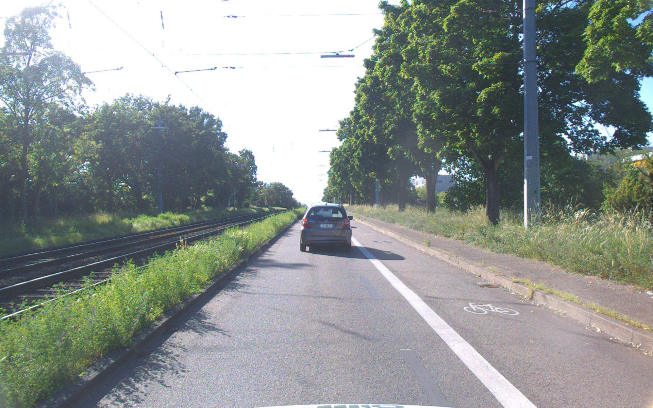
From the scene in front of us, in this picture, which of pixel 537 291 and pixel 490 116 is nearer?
pixel 537 291

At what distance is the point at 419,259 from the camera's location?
1540 centimetres

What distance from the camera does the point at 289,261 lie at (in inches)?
563

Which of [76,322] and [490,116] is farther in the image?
[490,116]

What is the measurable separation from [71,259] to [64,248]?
512cm

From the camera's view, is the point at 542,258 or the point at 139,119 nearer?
the point at 542,258

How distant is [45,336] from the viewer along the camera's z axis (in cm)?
471

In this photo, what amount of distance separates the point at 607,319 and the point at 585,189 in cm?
6050

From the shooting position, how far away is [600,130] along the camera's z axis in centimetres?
2148

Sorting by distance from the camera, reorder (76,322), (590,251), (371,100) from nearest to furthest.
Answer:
(76,322) < (590,251) < (371,100)

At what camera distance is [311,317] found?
7.26 m

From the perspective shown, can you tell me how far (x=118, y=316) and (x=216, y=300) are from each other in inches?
132

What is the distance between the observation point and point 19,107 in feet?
107

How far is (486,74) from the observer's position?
752 inches

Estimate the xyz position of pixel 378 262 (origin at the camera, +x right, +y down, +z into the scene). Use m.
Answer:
(1.20, 1.53, 14.23)

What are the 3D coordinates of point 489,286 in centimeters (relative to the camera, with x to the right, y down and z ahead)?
(305, 157, 1060)

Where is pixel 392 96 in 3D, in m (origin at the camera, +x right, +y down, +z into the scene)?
(4.08, -6.67, 36.78)

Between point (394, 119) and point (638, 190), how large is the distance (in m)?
23.0

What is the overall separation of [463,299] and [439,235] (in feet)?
47.7

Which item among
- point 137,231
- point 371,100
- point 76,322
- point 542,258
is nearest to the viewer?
point 76,322

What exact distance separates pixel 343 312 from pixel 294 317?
2.47ft

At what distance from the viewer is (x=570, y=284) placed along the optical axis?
31.7 ft

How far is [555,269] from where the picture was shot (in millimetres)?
11546
